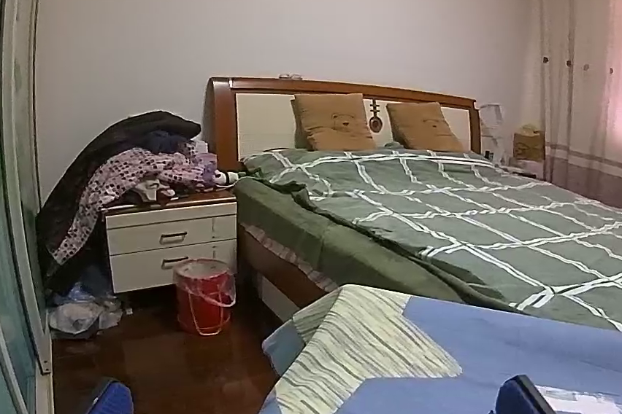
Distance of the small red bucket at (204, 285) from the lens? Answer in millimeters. Approximately 1775 mm.
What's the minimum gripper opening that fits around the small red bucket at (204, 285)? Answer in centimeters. About 25 cm.
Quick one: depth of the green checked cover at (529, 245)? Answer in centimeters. It's about 128 cm away.
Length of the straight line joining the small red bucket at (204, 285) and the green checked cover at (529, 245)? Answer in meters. My estimate is 1.22 m.
